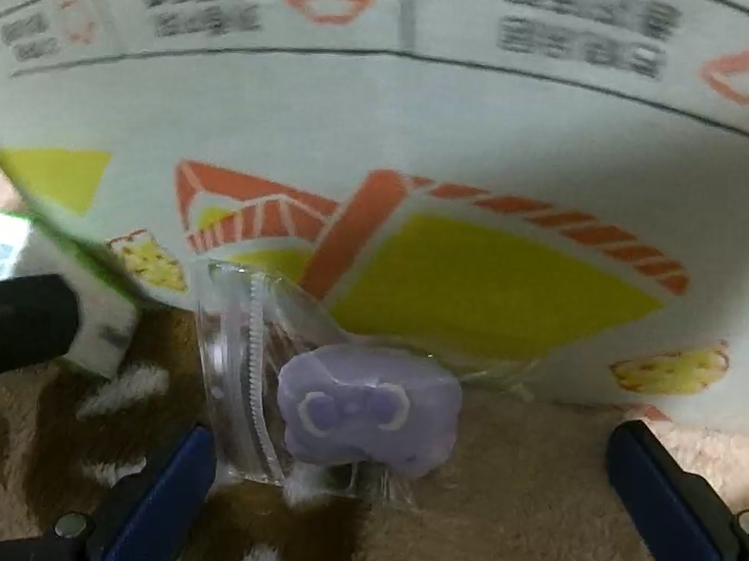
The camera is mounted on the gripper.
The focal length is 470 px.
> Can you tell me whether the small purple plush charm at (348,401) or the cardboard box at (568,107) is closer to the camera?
The cardboard box is nearer the lens.
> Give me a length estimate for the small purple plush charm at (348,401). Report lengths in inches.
It measures roughly 1.5 inches.
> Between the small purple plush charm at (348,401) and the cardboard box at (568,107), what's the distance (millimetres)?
70 millimetres or so.
